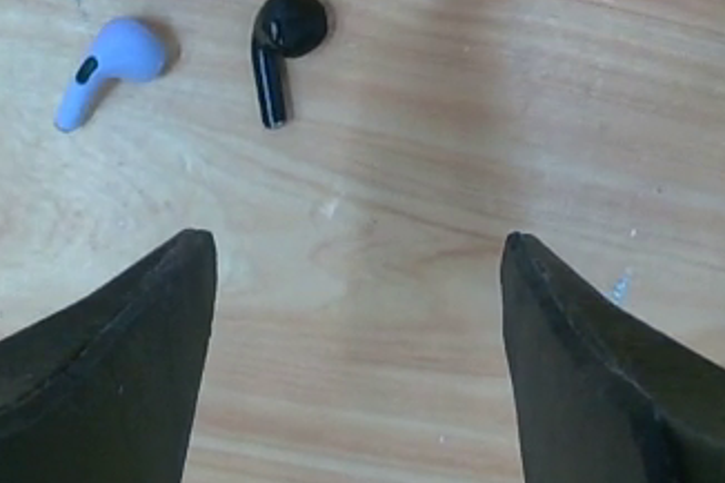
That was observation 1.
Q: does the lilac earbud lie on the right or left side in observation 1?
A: left
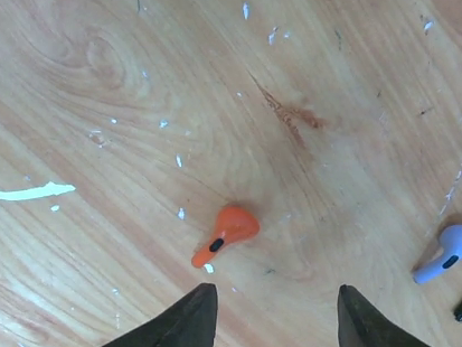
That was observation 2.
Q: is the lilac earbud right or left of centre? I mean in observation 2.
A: right
